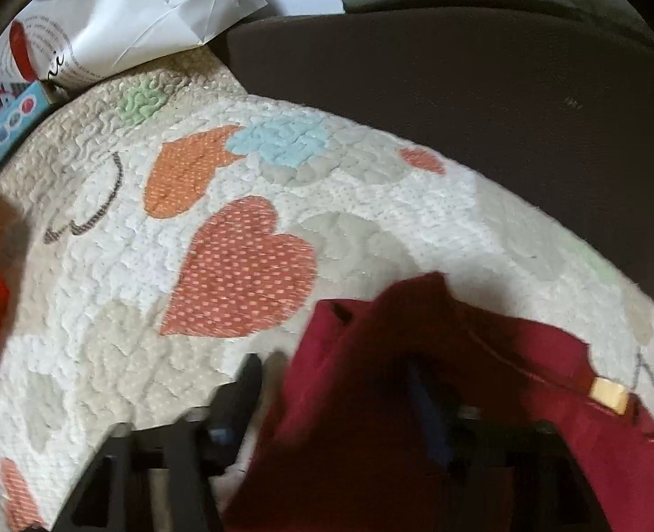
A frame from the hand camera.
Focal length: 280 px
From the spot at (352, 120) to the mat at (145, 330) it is 252 mm.
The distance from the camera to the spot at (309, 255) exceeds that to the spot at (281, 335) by 20 mm.
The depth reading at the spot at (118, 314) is 132 mm.
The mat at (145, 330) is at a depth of 128 mm.
